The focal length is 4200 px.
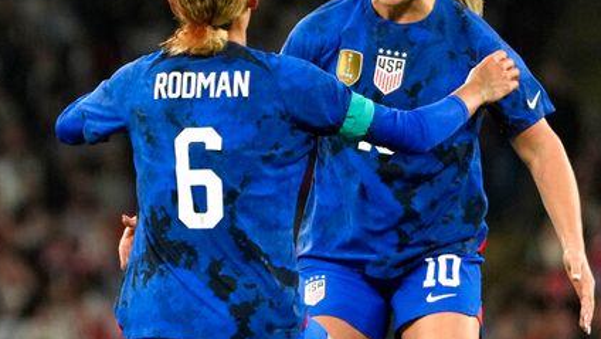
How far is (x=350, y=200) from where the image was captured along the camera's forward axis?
45.0ft

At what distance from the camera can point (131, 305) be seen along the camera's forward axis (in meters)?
11.8

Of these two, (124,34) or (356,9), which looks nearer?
(356,9)

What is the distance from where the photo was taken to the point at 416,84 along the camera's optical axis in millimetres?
13700

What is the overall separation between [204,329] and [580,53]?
105 ft

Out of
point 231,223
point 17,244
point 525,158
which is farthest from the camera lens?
point 17,244

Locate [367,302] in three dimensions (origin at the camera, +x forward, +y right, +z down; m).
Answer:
(13.62, 0.22, 0.43)

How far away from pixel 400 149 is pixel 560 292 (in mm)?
23198

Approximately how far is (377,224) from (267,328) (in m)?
1.91

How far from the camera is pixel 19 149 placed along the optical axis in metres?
39.6

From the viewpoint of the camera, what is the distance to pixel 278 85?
1180 cm

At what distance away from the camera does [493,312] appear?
37793 mm

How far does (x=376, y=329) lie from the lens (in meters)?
13.7

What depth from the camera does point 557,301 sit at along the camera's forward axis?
35.3 metres

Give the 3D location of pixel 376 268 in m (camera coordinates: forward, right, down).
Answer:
(13.58, 0.25, 0.32)

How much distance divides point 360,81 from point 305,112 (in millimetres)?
1956

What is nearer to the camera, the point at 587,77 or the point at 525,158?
the point at 525,158

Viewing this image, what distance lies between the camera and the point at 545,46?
42692mm

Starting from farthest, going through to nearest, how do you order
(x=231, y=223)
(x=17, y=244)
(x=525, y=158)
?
(x=17, y=244) > (x=525, y=158) > (x=231, y=223)

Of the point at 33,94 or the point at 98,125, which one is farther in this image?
the point at 33,94

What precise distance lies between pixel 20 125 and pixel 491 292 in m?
4.77

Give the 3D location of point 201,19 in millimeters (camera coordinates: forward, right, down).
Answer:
(11841, -278, -423)

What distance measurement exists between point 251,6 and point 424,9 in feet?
6.05
